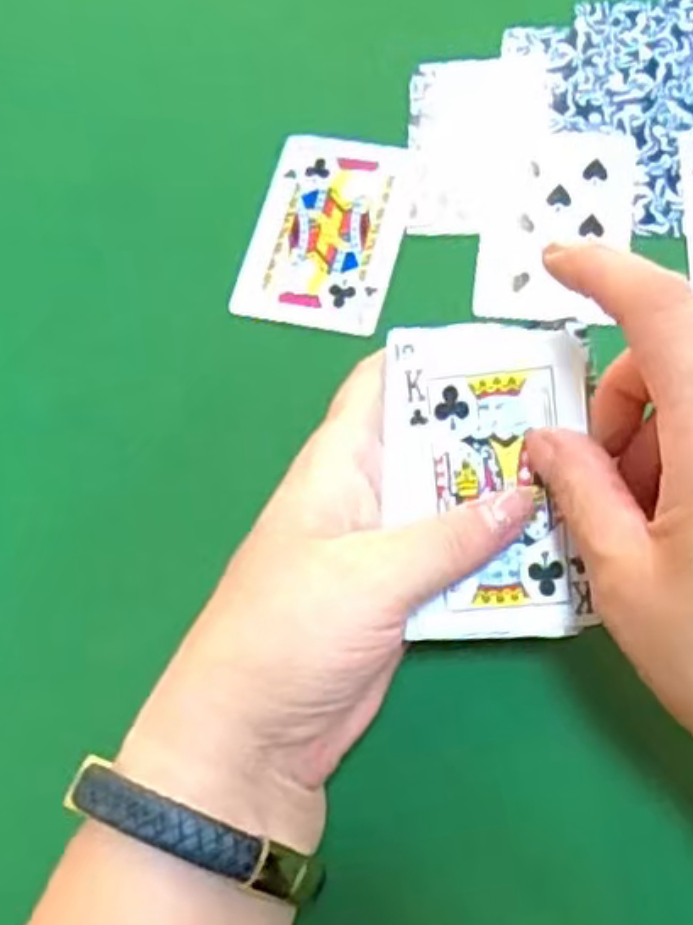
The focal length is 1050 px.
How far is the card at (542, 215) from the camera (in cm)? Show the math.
Opposite edges: (556, 132), (556, 322)
Real span ≈ 7.4 cm
Span in the image = 322 − 132 = 190 px
Distance from the camera = focal length × real span ÷ span in the image = 1050 × 7.4 ÷ 190 = 40.9 cm
